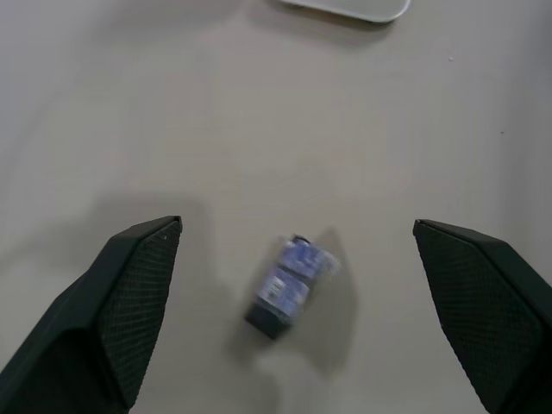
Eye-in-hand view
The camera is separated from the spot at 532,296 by 6.1 centimeters.
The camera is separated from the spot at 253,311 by 13.5 centimeters.
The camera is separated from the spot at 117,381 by 6.2 centimeters.
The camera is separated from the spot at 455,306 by 8.1 centimeters.
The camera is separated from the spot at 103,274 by 6.5 centimeters.
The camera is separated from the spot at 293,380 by 12.5 centimeters.
